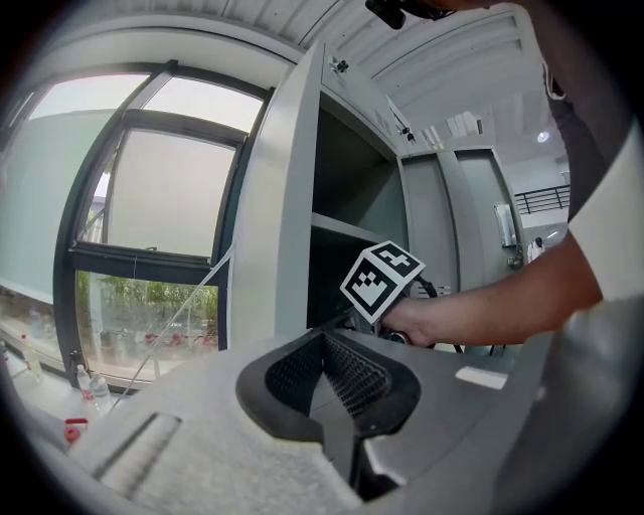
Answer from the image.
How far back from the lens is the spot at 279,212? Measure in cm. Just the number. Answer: 12.8
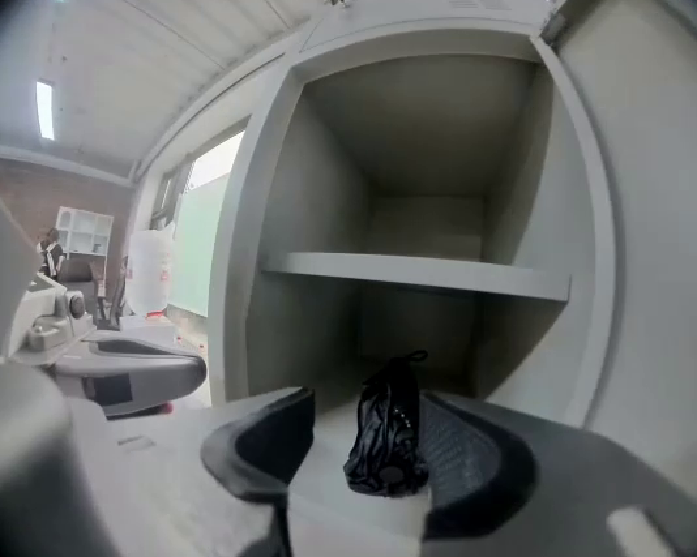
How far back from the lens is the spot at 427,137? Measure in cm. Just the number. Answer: 25.9
